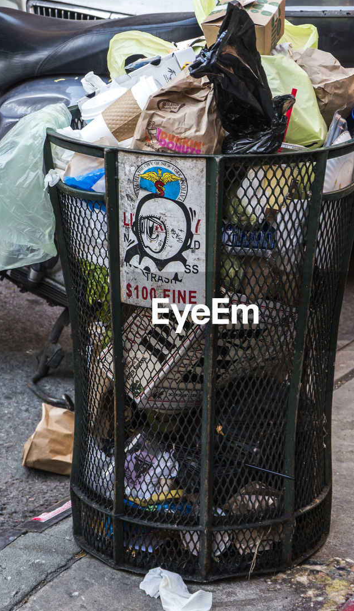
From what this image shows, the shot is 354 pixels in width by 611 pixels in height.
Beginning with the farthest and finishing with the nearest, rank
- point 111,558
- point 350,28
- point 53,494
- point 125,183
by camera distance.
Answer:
point 350,28 > point 53,494 > point 111,558 > point 125,183

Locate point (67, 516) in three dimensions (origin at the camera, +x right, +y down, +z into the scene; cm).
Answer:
(-37, 71, 255)

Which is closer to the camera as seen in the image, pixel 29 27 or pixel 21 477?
pixel 21 477

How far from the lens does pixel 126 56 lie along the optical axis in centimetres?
271

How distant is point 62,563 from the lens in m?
2.30

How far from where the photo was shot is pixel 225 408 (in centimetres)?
224

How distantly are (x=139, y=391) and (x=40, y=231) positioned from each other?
57 centimetres

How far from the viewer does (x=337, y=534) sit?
2.43 metres

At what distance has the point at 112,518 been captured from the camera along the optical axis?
2.24 meters

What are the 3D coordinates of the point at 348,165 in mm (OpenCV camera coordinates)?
(477, -388, 2121)

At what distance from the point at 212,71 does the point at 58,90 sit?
1.70m

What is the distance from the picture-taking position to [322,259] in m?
2.12

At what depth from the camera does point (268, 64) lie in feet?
7.03

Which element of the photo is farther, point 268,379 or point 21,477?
point 21,477

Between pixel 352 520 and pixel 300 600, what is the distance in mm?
467

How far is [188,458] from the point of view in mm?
2165

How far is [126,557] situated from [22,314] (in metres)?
2.19

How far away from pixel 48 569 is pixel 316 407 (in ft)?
3.07

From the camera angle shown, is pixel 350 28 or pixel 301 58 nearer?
pixel 301 58

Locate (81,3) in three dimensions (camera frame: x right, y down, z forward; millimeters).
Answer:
(-590, -1865, 4734)

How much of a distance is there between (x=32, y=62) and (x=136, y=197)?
1900 mm

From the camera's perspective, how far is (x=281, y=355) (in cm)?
212

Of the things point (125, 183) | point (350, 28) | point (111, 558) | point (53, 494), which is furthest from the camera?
point (350, 28)
